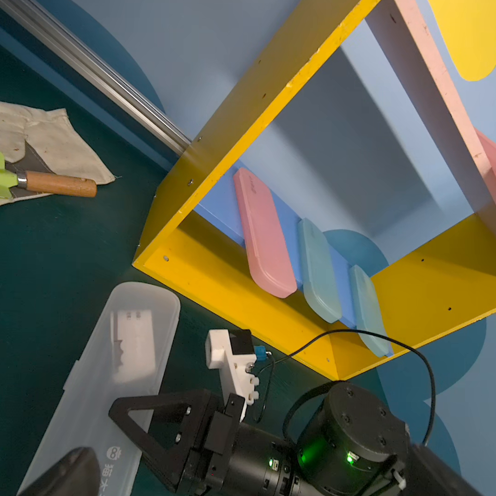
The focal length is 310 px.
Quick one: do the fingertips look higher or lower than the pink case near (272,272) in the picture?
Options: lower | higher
lower
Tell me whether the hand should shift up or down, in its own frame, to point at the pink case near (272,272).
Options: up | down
down
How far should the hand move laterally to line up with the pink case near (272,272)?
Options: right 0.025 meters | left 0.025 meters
right 0.025 meters
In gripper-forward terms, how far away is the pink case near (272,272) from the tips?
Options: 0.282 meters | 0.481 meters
0.282 meters
